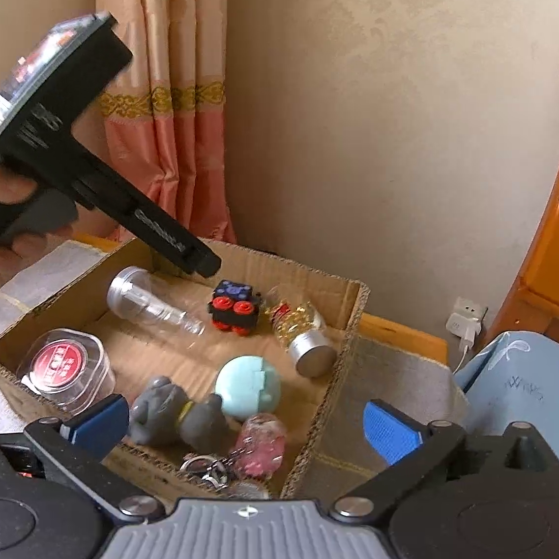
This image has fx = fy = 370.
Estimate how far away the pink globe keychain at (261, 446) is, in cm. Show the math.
Real size ≈ 3.3 cm
Endpoints: (235, 443), (284, 450)
Size in pixels = sqrt((284 - 235)^2 + (450 - 443)^2) = 49 px
Distance from the camera = focal length * real size / size in pixels = 370 * 3.3 / 49 = 24.9 cm
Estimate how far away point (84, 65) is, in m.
0.119
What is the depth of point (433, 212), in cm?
74.5
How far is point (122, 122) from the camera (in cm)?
61.3
